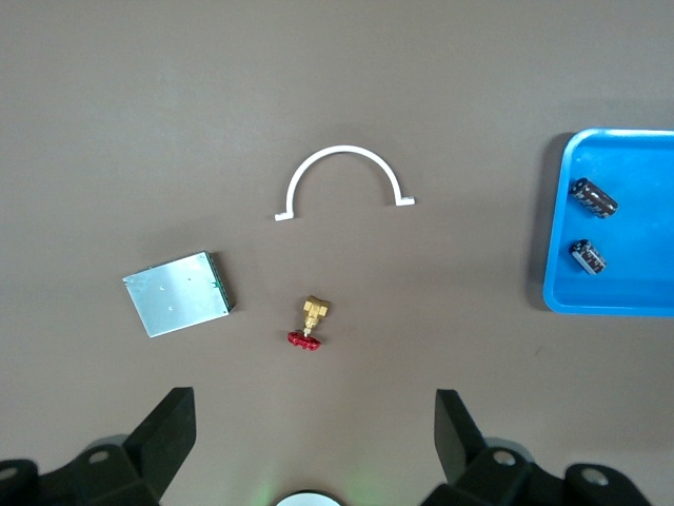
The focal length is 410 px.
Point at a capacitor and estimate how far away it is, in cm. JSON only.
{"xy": [586, 192], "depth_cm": 56.1}
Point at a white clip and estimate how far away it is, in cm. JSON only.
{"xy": [401, 200], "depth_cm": 57.3}
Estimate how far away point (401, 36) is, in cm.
54.4
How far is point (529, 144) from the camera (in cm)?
57.6
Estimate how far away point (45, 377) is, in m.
0.665
